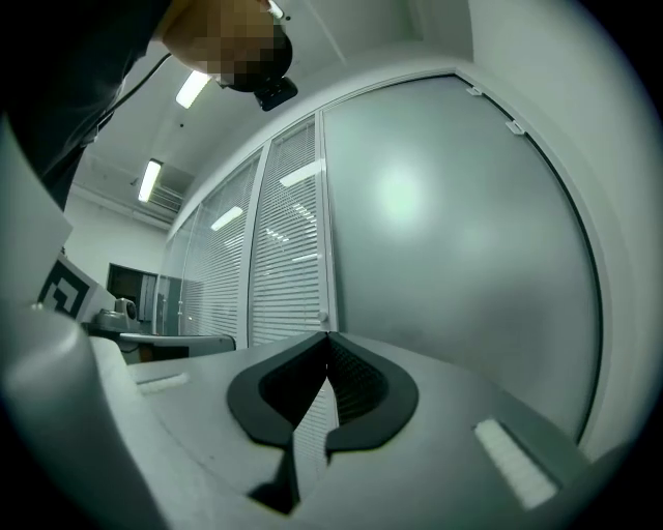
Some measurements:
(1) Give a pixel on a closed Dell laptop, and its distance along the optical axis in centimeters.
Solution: No closed Dell laptop visible.
(2) Give the pixel coordinates of a door.
Solution: (457, 228)
(3) At what distance from the camera does point (186, 288) appear? Give it in centimeters.
Solution: Approximately 106.0 centimetres.
